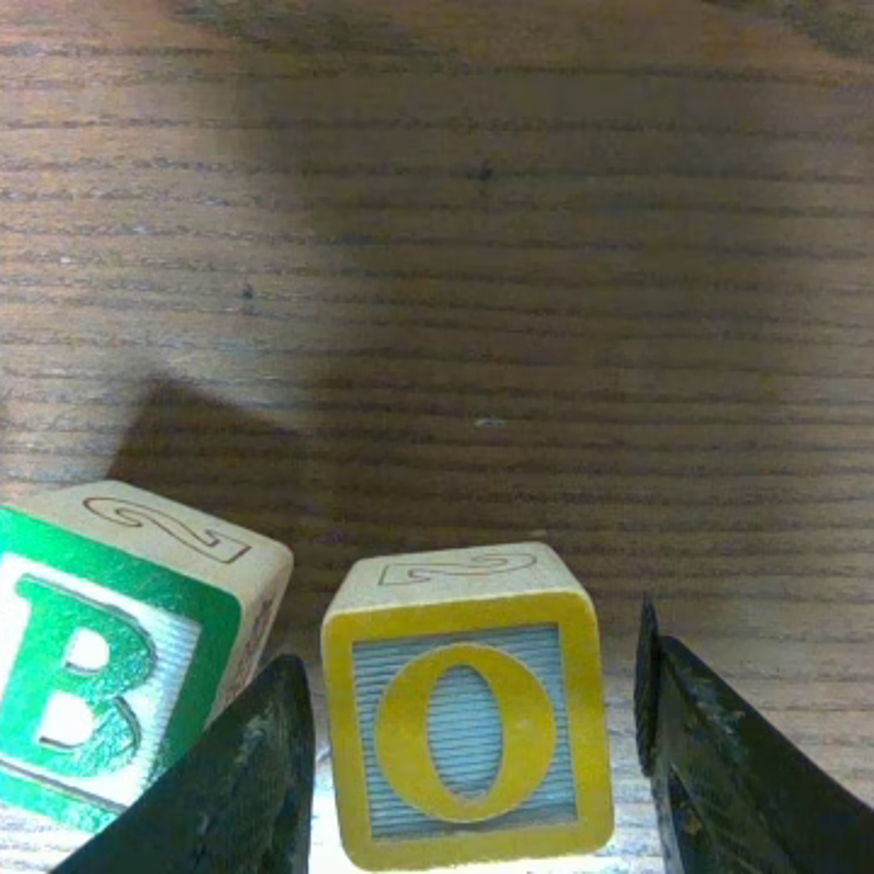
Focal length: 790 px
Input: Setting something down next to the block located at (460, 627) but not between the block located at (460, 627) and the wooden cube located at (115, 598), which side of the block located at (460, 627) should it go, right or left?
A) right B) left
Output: A
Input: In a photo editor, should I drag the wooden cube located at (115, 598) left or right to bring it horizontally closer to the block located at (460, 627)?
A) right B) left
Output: A
